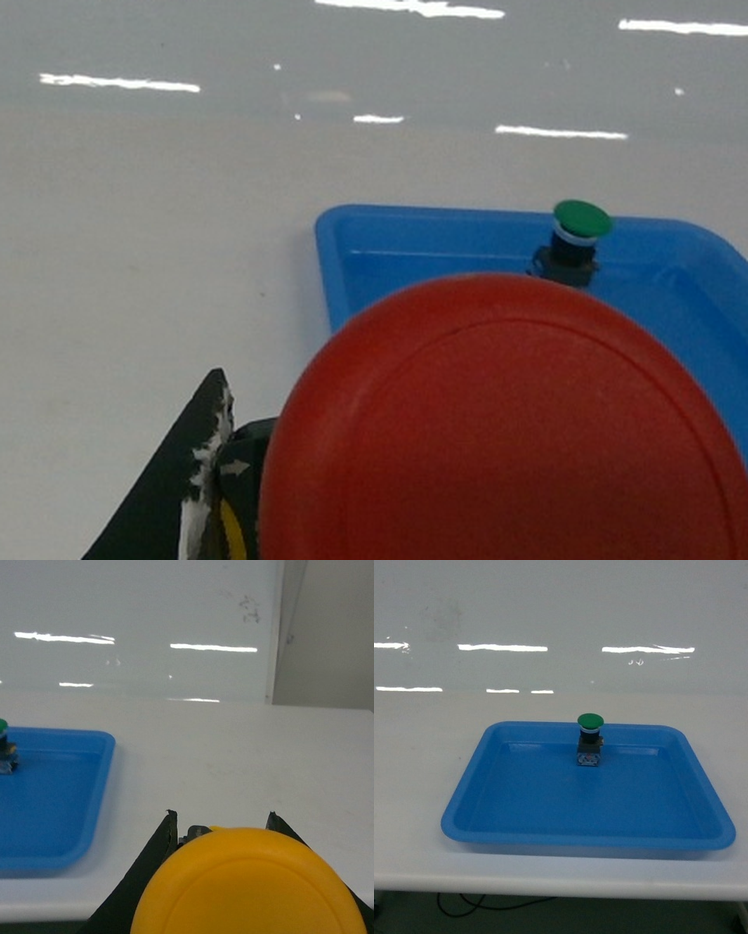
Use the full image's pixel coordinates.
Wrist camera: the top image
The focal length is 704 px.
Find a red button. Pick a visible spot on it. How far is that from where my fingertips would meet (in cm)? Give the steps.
Where the fingertips would meet: pixel (368, 400), depth ≈ 10.0 cm
Red button: pixel (514, 467), depth ≈ 5.8 cm
Ahead = object depth - fingertip depth = 5.8 - 10.0 = -4.2 cm
Right of the fingertips ≈ 0.9 cm
Down from the fingertips ≈ -0.4 cm
Straight-line distance = sqrt(ahead^2 + right^2 + down^2) = sqrt((-4.2)^2 + 0.9^2 + (-0.4)^2) = 4.3 cm
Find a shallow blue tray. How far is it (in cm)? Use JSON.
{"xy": [429, 241], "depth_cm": 53.5}
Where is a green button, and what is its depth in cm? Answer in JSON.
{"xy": [580, 226], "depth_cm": 45.8}
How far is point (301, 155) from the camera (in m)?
0.665
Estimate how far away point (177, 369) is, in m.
0.424
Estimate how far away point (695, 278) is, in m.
0.552
